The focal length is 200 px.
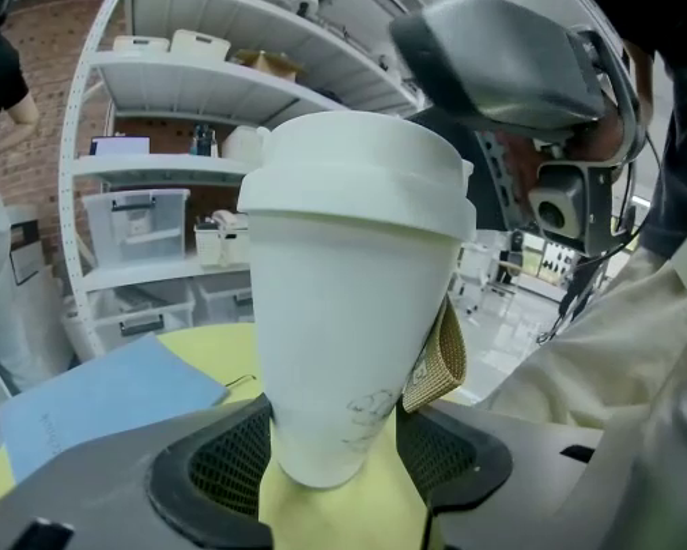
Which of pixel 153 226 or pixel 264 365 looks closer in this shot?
pixel 264 365

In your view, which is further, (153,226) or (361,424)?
(153,226)

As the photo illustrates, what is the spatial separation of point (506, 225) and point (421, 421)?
130 mm

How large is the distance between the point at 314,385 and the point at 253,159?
1.00m

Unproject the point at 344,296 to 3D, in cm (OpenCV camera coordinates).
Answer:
(0.0, 0.5, 4.9)

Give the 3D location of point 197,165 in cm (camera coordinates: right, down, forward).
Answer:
(-55.1, -43.9, 65.4)

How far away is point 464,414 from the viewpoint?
0.181 ft

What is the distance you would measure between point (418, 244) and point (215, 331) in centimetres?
31.9

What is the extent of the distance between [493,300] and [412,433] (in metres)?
3.35

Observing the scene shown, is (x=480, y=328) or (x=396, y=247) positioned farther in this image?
(x=480, y=328)

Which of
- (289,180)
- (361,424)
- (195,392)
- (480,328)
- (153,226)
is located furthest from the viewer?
(480,328)

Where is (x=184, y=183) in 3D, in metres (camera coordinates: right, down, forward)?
(-0.976, -0.601, 1.045)

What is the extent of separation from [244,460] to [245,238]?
0.86 m

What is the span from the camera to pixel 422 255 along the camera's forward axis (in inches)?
1.90

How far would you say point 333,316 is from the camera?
0.169 ft

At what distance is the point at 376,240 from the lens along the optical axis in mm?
45

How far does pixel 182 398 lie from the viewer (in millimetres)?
145

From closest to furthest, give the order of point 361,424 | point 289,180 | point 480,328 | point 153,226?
point 289,180 < point 361,424 < point 153,226 < point 480,328

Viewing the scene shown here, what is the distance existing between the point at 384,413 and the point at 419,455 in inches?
0.90

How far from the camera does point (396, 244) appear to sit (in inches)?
1.80

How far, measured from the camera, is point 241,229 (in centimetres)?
77.4

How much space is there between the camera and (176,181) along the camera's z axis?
0.99 m

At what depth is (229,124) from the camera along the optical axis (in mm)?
1139
